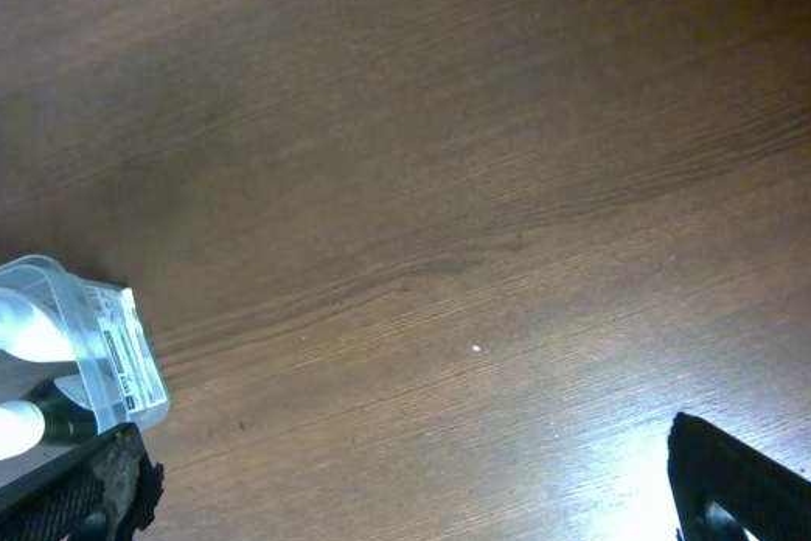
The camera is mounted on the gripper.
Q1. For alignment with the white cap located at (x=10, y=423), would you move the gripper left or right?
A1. The answer is left.

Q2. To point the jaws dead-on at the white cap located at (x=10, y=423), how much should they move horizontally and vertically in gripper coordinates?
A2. Shift 21.5 centimeters left and 12.8 centimeters down.

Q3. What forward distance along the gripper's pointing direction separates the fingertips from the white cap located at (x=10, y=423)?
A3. I'd say 14.8 centimeters.

